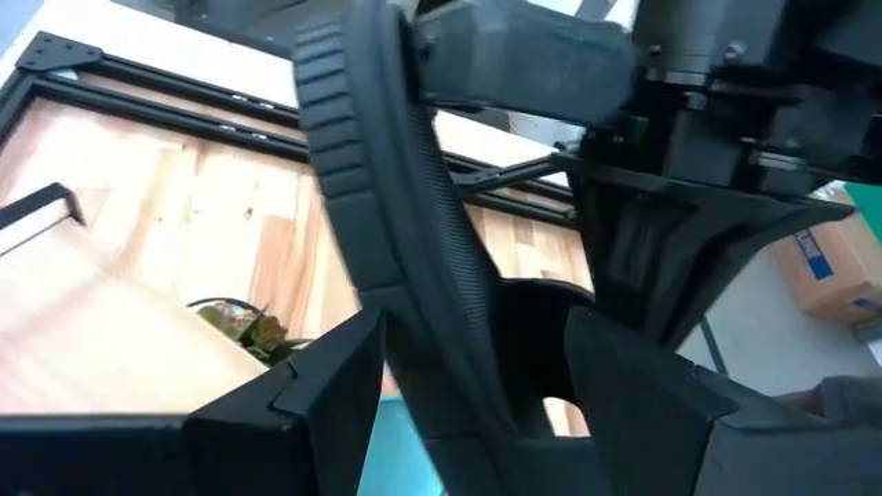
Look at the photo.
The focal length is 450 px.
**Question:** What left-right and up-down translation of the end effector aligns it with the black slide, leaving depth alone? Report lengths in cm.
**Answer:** right by 0.1; down by 2.6

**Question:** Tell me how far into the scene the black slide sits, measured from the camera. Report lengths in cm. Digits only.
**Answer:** 11.6

